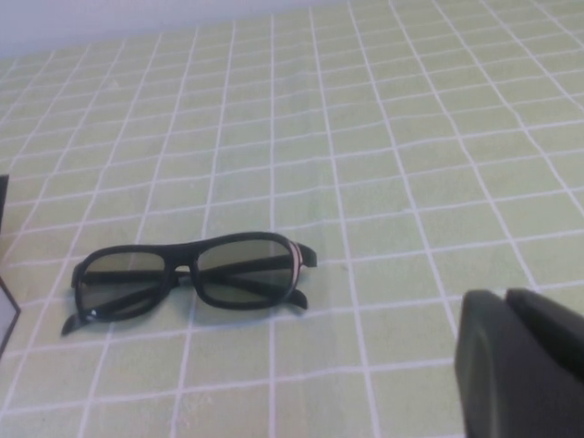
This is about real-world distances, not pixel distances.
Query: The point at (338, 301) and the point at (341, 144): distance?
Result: ~171 mm
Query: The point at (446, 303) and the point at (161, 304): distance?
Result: ~170 mm
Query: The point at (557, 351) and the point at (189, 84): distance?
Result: ~550 mm
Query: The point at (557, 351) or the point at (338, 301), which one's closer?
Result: The point at (557, 351)
